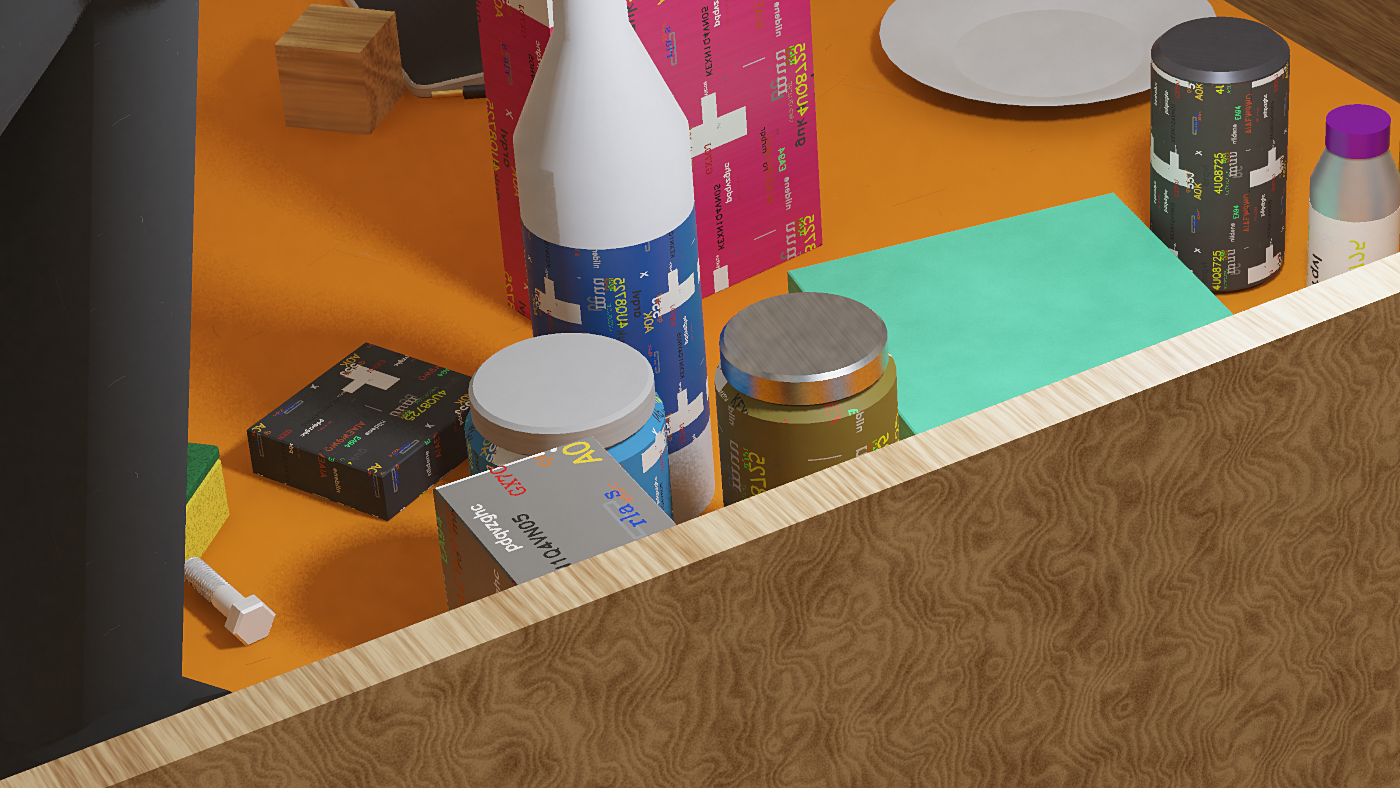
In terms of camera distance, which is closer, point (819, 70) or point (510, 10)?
point (510, 10)

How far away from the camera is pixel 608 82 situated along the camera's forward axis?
150.0 centimetres

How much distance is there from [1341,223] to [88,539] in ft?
2.260

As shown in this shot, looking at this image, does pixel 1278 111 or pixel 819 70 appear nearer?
pixel 1278 111

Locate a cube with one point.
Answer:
(340, 69)

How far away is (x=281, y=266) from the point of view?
1.831 metres

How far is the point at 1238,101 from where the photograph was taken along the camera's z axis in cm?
168.9

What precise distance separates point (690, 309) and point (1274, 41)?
0.340 m

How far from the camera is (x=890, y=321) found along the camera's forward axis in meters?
1.685

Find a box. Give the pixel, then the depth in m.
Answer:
[367,432], 1.646 m

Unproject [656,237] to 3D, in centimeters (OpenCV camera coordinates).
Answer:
(-1.9, -6.7, 153.0)

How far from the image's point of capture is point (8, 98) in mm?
1138

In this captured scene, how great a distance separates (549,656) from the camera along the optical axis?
105.7 centimetres

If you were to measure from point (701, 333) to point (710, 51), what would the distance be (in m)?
0.189

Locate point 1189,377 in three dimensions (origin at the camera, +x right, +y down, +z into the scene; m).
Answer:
(0.156, -0.005, 1.142)

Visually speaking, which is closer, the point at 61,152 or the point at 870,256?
the point at 61,152

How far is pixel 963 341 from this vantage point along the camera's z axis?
5.465 ft

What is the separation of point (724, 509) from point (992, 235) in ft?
2.223

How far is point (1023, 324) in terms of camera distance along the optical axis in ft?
5.495
